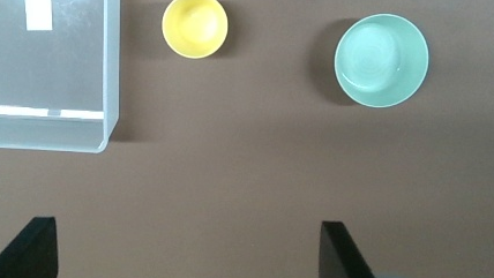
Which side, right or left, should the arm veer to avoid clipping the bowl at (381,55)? left
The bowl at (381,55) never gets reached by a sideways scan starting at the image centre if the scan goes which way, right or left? left
